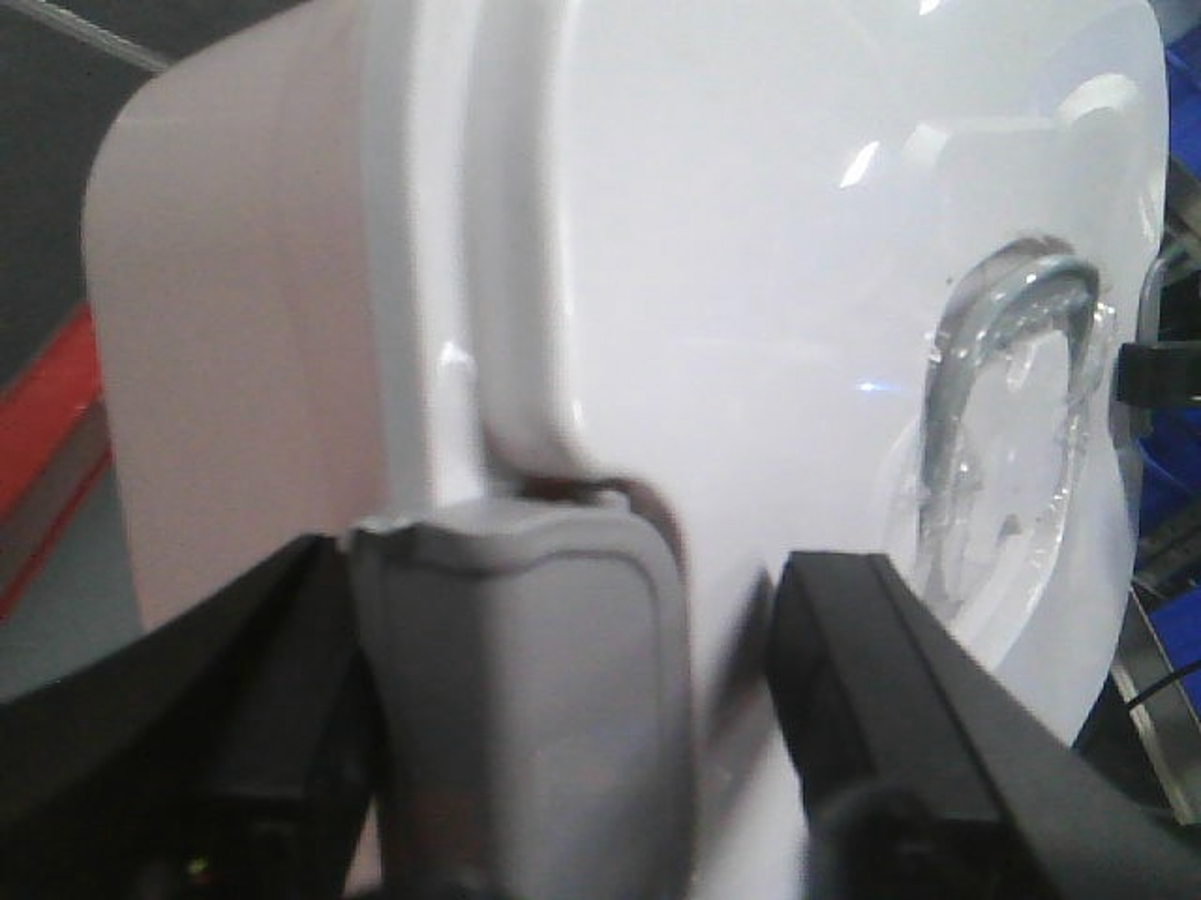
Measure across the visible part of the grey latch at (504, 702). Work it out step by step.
Actual span ≈ 3.4 cm
Edges: (380, 709), (689, 693)
Apparent span = √((689 - 380)² + (709 - 693)²) = 309 px
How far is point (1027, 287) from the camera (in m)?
0.18
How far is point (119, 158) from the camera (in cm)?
13.0
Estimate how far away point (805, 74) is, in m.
0.11
